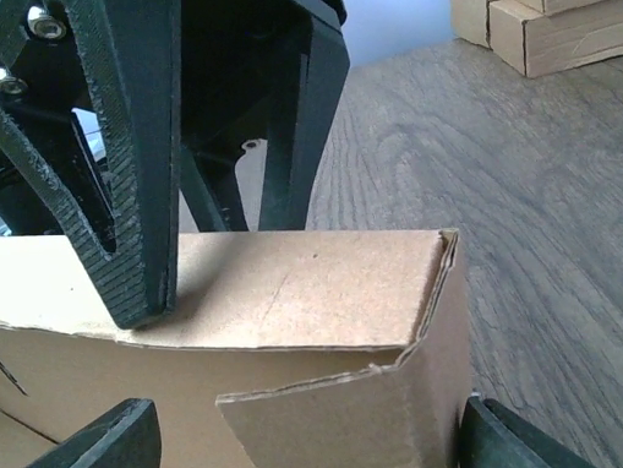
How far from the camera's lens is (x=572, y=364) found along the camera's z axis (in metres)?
0.204

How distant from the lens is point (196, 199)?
149mm

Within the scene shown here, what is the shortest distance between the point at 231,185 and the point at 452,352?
0.091m

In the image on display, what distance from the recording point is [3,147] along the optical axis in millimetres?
110

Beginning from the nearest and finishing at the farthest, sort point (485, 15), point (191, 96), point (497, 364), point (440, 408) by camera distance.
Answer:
point (440, 408), point (191, 96), point (497, 364), point (485, 15)

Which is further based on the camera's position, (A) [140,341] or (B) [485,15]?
(B) [485,15]

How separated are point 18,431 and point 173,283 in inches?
6.69

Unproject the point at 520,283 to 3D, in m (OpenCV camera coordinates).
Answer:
(0.109, 0.026, 0.249)

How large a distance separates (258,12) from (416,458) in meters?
0.109

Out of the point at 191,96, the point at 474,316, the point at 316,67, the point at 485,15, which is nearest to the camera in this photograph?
the point at 316,67

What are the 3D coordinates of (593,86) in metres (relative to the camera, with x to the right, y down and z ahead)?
(0.234, -0.122, 0.404)

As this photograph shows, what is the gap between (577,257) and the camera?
0.830ft

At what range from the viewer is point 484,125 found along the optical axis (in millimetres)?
400

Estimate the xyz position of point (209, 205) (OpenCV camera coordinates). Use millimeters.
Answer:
(-31, -9, 144)

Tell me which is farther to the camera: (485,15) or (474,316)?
(485,15)

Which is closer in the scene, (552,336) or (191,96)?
(191,96)

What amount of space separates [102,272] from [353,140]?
36.7cm

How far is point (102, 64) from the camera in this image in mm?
87

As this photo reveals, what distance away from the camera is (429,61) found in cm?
56.0

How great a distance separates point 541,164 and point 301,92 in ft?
0.860

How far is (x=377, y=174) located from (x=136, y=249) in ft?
1.005

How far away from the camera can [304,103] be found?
0.408 feet

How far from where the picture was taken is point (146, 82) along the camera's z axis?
8.9cm
